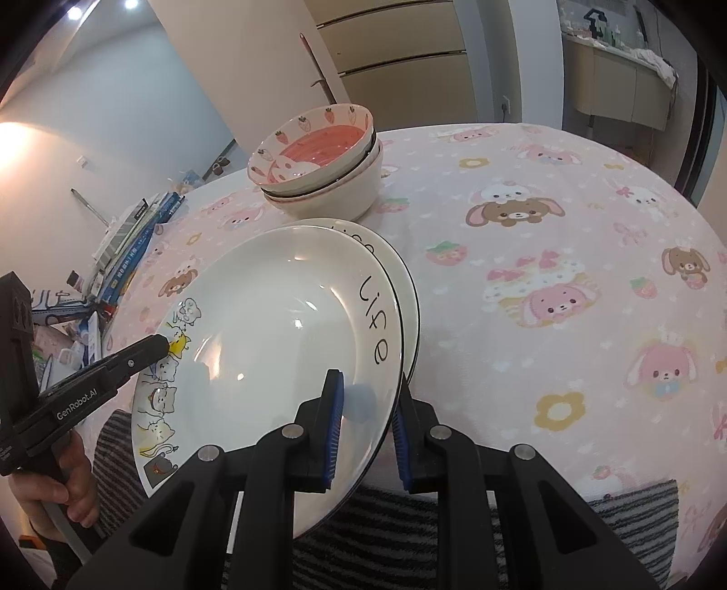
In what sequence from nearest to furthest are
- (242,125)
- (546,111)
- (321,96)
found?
(546,111) < (321,96) < (242,125)

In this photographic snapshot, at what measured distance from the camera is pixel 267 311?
19.6 cm

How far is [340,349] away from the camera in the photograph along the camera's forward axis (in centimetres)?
15.7

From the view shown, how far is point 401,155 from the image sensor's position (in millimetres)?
312

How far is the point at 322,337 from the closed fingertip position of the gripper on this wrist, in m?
0.050

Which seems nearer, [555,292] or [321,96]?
[555,292]

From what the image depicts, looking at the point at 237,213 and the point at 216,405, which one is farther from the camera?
the point at 237,213

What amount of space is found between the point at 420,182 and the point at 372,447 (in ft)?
0.858

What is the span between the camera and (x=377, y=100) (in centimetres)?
91.7

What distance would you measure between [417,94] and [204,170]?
9.125 ft

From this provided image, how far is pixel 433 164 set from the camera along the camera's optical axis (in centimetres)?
28.3

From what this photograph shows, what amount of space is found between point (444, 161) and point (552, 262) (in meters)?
0.175

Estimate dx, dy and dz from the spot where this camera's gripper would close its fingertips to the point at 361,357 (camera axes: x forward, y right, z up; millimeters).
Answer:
(11, -2, 10)

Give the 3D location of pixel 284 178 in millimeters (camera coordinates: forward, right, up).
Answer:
(255, -80, 130)

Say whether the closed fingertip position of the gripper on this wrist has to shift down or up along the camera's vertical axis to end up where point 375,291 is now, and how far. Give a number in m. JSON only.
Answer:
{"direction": "up", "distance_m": 0.044}

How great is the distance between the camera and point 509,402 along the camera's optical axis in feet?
0.473

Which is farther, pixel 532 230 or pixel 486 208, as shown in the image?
pixel 486 208

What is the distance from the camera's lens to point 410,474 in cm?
6.6

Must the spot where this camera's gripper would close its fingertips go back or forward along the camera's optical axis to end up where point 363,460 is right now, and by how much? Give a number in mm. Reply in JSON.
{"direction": "back", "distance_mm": 36}

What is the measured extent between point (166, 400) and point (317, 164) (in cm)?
26.3

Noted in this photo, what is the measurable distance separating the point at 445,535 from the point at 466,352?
13.6cm

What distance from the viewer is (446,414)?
153mm

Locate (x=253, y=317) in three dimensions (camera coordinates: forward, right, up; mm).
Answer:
(198, -82, -9)

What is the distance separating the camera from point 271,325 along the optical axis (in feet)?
0.625

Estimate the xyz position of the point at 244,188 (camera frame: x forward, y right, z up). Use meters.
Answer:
(0.407, -0.198, 0.197)

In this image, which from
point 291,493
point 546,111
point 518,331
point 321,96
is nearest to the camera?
point 291,493

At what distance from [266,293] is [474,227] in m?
0.178
